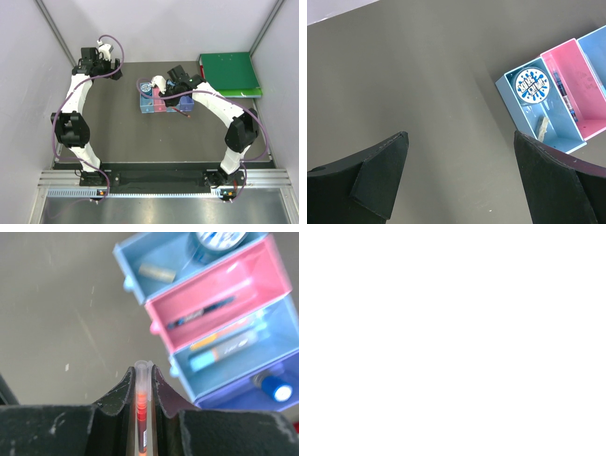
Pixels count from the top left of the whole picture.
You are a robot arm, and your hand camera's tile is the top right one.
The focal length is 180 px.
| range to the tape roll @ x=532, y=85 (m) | 0.305 |
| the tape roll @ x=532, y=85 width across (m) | 0.059 |
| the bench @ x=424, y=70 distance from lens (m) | 0.364 |
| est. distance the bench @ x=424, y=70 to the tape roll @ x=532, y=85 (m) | 0.205 |
